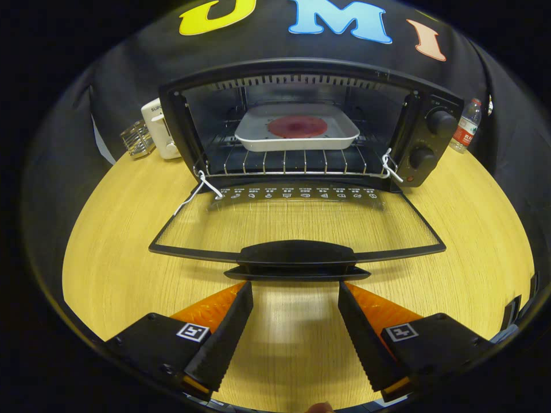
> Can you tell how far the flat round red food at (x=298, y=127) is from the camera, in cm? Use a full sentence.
Looking through the camera, the flat round red food at (x=298, y=127) is about 22 centimetres away.
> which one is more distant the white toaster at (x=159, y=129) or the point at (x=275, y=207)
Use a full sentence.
From the camera's viewpoint, the farther of the white toaster at (x=159, y=129) and the point at (x=275, y=207) is the white toaster at (x=159, y=129).
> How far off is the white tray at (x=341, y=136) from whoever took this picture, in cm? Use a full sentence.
In camera coordinates, the white tray at (x=341, y=136) has a depth of 20 centimetres.
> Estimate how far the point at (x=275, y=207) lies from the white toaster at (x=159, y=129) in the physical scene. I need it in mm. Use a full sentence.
Between the white toaster at (x=159, y=129) and the point at (x=275, y=207), the distance is 292 millimetres.
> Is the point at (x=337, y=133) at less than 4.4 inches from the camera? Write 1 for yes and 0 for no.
0
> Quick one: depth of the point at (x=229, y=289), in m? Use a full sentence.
Measured from the camera, the point at (x=229, y=289) is 0.14 metres away.
